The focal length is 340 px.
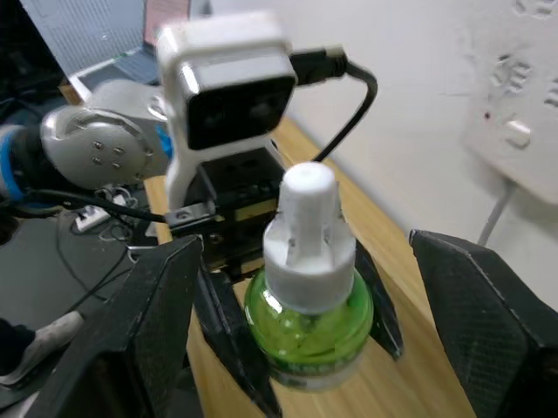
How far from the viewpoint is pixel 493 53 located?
0.739ft

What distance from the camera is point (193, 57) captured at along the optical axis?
0.359 ft

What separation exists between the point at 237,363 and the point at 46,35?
1337 mm

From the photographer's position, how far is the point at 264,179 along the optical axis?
5.93 inches

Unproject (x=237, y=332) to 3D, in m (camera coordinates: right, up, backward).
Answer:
(-0.014, -0.042, -0.115)

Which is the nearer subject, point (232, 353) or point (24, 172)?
point (232, 353)

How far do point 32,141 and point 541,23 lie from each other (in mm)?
331

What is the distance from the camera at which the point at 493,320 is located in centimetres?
6.6

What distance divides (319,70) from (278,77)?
0.034 m

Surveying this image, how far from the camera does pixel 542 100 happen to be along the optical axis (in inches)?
8.09

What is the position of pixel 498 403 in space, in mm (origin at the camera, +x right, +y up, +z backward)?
(42, -38, -66)

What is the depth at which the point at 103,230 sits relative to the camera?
1320 mm

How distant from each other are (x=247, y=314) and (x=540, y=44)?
8.80 inches

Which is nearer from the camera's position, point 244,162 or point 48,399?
point 48,399

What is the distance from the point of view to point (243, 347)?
11.2 centimetres

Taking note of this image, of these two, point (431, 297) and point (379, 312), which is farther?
point (379, 312)

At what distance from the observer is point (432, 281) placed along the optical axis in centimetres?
9.3

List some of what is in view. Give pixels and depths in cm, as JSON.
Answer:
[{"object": "white cap", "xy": [309, 226], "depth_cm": 8.6}]
